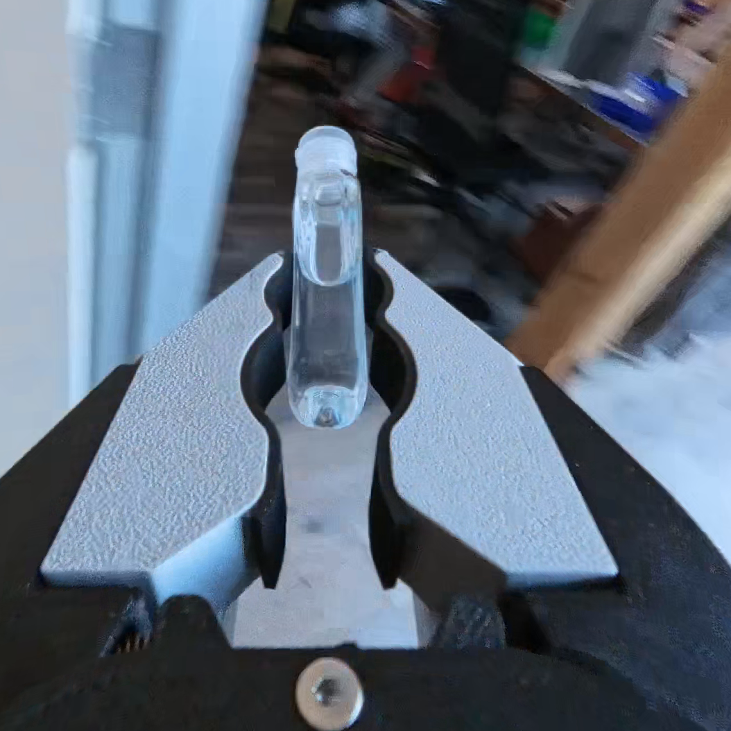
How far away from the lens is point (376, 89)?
2676mm

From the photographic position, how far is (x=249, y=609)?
1.140 m

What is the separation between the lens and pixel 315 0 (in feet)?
7.939

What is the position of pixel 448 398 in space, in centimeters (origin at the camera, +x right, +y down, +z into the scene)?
(1.3, 0.4, 9.0)

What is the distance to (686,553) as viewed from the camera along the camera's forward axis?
71 millimetres

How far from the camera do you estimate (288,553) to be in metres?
1.244

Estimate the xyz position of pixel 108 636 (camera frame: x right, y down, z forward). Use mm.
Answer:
(-27, 27, 60)

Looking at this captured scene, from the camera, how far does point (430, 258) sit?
2.272 meters

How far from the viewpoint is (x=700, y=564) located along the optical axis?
0.231ft

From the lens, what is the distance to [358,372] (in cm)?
12.5

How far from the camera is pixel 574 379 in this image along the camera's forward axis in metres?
1.987

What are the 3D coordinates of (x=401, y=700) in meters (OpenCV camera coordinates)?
(0.003, 0.029, 0.053)
